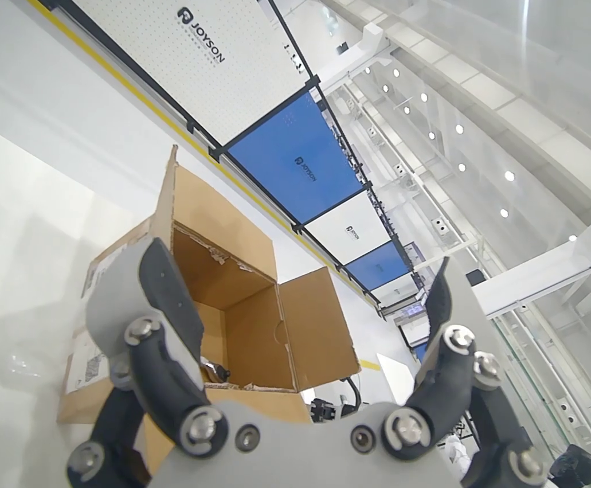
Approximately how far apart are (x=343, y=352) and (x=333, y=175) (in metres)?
2.936

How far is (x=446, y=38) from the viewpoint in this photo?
17.298ft

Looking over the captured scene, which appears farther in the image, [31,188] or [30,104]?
[30,104]

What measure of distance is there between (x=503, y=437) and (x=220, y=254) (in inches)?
18.66

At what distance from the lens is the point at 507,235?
589.3 cm

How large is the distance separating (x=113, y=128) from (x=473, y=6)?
600.7 centimetres

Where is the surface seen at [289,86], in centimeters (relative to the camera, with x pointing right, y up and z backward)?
(-5.0, 135.8, -234.4)

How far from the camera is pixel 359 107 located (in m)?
7.101

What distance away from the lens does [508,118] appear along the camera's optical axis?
14.790ft

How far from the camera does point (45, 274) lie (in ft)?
1.237

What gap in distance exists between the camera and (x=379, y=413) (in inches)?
2.39

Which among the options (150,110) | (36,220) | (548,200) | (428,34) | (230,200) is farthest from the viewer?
(428,34)

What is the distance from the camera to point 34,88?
127.8 cm

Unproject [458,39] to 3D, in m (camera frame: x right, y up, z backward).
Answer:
(3.165, 3.986, -5.007)

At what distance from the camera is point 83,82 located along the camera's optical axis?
1.606 meters

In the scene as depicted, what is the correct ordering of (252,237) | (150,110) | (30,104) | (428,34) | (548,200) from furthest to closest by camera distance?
(428,34) → (548,200) → (150,110) → (30,104) → (252,237)

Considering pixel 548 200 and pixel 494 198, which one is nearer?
pixel 548 200

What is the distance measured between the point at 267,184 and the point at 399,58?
579.5cm

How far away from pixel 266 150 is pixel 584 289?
661.8 cm

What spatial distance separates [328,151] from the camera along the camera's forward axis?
295.2 cm

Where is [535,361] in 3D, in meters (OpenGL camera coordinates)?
(5.607, -2.761, -5.929)

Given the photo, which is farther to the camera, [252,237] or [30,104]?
[30,104]

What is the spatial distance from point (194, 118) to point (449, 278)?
2.730 meters
